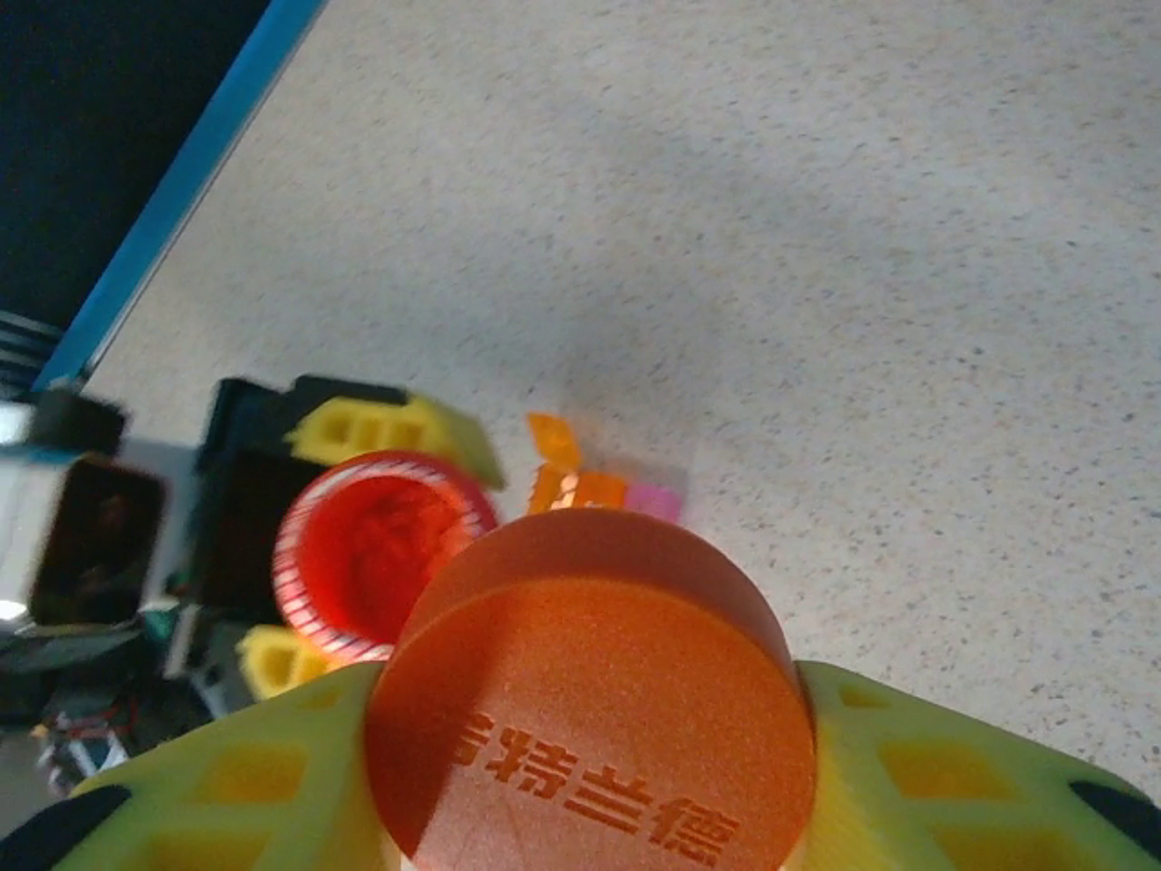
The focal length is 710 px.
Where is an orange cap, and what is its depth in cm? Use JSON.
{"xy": [586, 706], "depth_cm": 7.5}
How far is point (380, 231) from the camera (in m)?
0.538
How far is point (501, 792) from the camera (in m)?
0.078
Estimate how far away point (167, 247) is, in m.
0.636
